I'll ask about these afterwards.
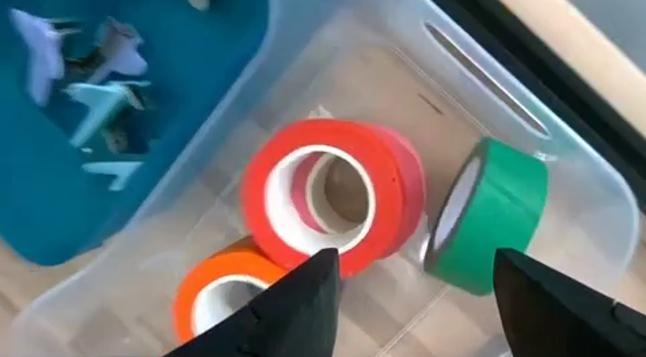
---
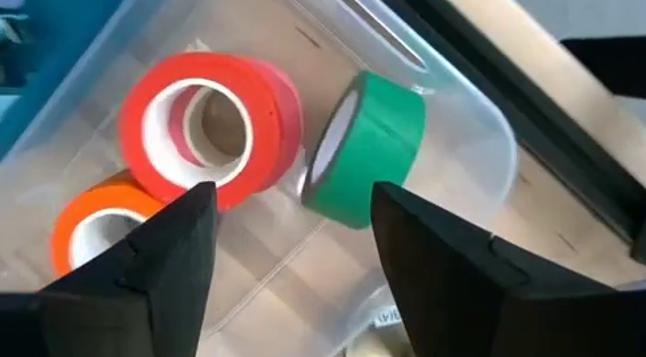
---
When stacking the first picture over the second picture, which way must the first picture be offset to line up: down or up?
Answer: up
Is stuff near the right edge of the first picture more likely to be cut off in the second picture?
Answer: no
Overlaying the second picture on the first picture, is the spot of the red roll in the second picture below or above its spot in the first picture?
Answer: above
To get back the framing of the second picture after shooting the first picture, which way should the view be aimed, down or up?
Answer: down
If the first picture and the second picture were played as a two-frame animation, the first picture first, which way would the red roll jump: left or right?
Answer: left
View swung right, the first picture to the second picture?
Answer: yes
